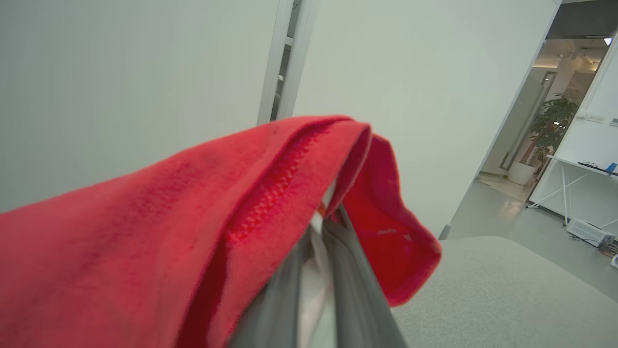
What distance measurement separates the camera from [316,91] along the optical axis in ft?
2.002

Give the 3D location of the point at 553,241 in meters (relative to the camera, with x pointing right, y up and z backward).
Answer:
(2.230, -0.622, -2.054)

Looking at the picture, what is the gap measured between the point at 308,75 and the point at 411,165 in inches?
20.54

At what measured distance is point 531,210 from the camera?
9.351ft

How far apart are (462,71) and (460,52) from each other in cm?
6.4

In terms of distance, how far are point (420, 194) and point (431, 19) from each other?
0.619 m

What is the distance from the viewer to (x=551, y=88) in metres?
3.384

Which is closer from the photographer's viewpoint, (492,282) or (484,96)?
(492,282)

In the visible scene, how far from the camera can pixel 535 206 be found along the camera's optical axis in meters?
2.977

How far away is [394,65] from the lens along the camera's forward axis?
0.668m

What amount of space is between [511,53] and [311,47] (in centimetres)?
82.9

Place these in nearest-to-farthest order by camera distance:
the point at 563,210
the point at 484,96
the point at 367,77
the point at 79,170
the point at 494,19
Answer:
the point at 79,170, the point at 367,77, the point at 494,19, the point at 484,96, the point at 563,210

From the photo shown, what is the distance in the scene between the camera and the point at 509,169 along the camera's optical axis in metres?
3.848

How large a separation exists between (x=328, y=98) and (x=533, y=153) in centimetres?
452.0

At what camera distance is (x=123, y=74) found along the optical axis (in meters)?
0.437

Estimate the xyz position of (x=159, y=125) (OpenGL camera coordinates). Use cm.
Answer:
(-32.0, 10.1, -49.9)

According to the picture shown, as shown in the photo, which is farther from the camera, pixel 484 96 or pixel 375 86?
pixel 484 96

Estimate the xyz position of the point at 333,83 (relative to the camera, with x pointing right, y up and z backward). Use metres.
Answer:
(0.065, 0.235, -0.619)

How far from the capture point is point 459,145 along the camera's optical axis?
3.113 ft

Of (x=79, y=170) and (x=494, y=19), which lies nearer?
(x=79, y=170)

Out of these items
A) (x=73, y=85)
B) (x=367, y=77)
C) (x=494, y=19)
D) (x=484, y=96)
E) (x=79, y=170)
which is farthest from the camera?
(x=484, y=96)

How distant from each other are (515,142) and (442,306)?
4658 mm

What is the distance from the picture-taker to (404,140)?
0.809m
